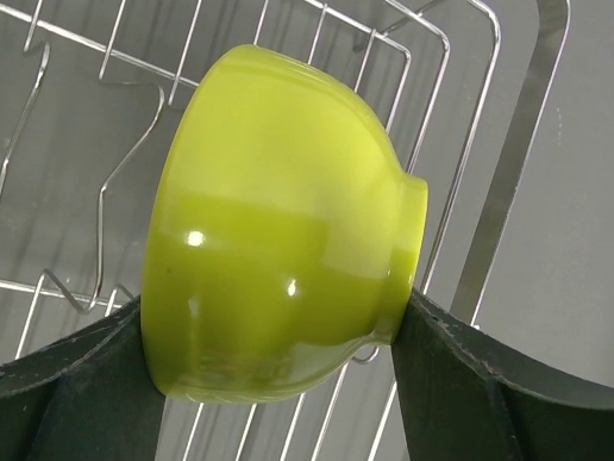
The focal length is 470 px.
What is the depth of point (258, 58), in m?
0.122
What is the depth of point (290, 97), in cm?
11.5
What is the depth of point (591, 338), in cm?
41.4
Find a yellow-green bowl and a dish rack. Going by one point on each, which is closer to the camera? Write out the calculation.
Yellow-green bowl: pixel (288, 224), depth ≈ 10.6 cm
Dish rack: pixel (63, 49), depth ≈ 21.2 cm
Comparison: 10.6 < 21.2
Closer: yellow-green bowl
